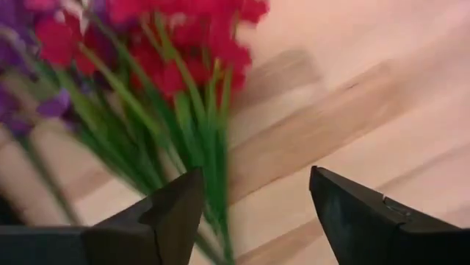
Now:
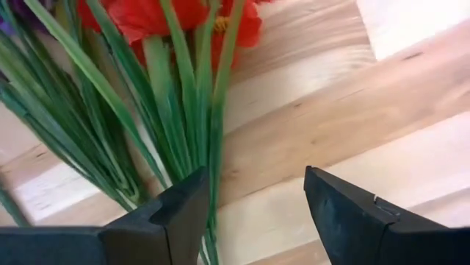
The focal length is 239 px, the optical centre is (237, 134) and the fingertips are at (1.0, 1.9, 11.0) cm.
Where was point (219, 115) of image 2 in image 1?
[223, 137]
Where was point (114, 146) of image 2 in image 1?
[154, 164]
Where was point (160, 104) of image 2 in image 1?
[186, 132]
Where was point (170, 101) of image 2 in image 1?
[191, 129]
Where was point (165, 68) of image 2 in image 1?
[186, 110]
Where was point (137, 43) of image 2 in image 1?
[170, 98]
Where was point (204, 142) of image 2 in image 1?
[216, 156]
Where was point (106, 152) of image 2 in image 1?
[148, 167]
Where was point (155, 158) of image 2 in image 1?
[182, 171]
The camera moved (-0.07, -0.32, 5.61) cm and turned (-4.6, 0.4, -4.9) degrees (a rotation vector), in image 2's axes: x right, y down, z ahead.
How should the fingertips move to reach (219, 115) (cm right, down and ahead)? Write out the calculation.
Same point in image 1: (223, 137)
Lens distortion: small
Corrected for the turn = (223, 137) rotated by (4.6, -0.4, 4.9) degrees = (222, 117)
Parallax in x = 222 - 219 = 3 px, too small to triangulate
Estimated depth: about 11.9 cm
Right of the camera = (x - centre x) * depth / focal length = (219 - 237) * 11.9 / 239 = -0.9 cm
Down from the camera = (y - centre y) * depth / focal length = (115 - 134) * 11.9 / 239 = -0.9 cm
From the fingertips = (right, down, depth) - fingertips = (-0.9, -0.9, 11.9) - (1.0, 1.9, 11.0) = (-1.9, -2.8, 0.9) cm
Is that point where the fingertips would close? no
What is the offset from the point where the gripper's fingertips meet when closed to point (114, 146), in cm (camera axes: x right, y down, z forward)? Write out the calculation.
Same point in image 1: (154, 164)
Lens distortion: small
Corrected for the turn = (154, 164) rotated by (4.6, -0.4, 4.9) degrees = (151, 138)
Parallax in x = 151 - 114 = 37 px
Pixels from centre = 151 - 237 = -86 px
Depth = (focal length * move right - pixels from centre * move ahead) / parallax = (239 * (-0.07) - (-86) * 5.61) / 37 = (-16.73 - (-482.46)) / 37 = 465.73 / 37 = 12.6 cm
Right of the camera = (x - centre x) * depth / focal length = (114 - 237) * 12.6 / 239 = -6.5 cm
Down from the camera = (y - centre y) * depth / focal length = (146 - 134) * 12.6 / 239 = 0.6 cm
From the fingertips = (right, down, depth) - fingertips = (-6.5, 0.6, 12.6) - (1.0, 1.9, 11.0) = (-7.5, -1.3, 1.6) cm
Is that point where the fingertips would close? no
